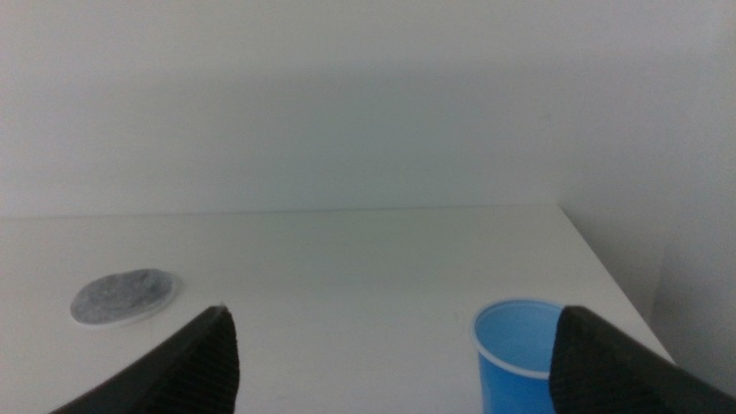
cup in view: YES
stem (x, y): no stem in view
